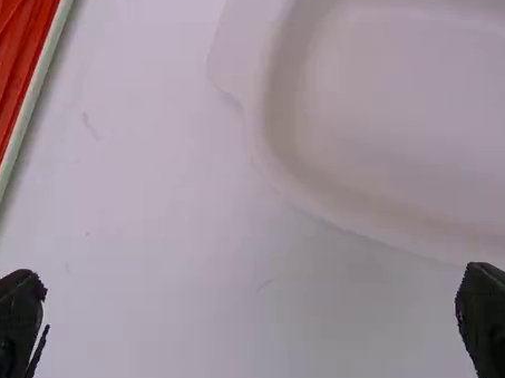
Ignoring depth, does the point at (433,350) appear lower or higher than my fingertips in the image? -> lower
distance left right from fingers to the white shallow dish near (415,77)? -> right 8.7 centimetres
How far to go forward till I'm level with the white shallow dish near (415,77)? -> 15.3 centimetres
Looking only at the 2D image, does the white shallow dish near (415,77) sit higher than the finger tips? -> yes
